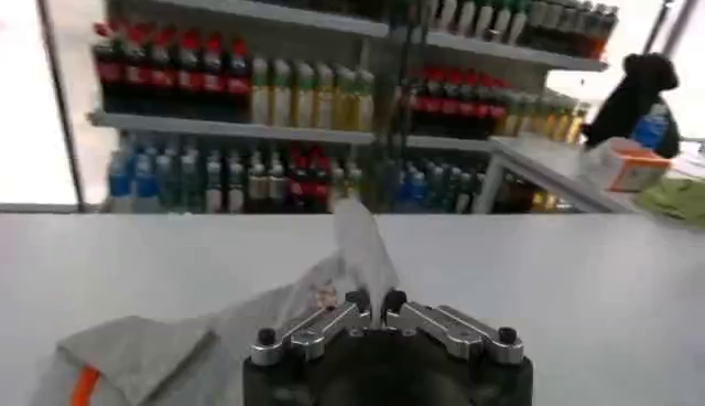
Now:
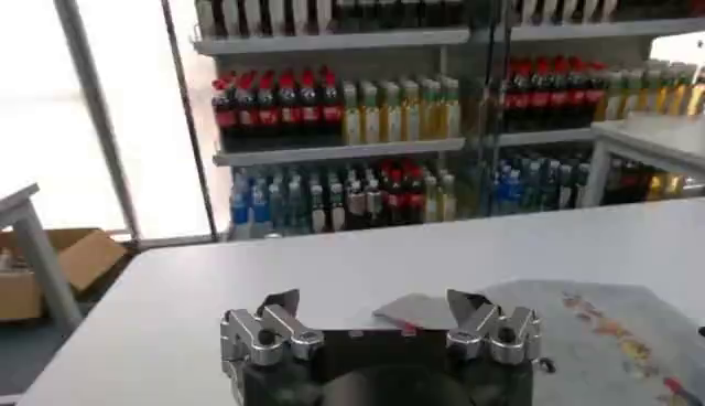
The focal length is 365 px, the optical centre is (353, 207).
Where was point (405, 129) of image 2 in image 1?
[316, 116]
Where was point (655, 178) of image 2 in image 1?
[537, 194]
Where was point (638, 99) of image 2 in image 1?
[531, 121]
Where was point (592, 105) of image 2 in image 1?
[493, 120]
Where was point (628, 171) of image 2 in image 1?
[517, 186]
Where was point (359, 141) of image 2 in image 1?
[266, 121]
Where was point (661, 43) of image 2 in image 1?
[554, 75]
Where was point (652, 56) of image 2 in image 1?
[546, 85]
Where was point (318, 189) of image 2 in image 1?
[216, 167]
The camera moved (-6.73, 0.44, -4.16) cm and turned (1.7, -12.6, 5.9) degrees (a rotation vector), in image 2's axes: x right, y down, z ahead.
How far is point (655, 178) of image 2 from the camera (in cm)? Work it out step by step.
Match in image 1: (537, 194)
Lens distortion: small
Without the rotation = (537, 194) rotated by (-1.7, 12.6, -5.9) degrees = (649, 177)
Shift in x = 649 - 655 = -6 px, too small to triangulate
Depth ~ 146.5 cm
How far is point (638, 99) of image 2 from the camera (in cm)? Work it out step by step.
Match in image 1: (531, 121)
Lens distortion: small
Without the rotation = (531, 121) rotated by (-1.7, 12.6, -5.9) degrees = (631, 96)
Shift in x = 631 - 638 = -7 px, too small to triangulate
Depth ~ 135.9 cm
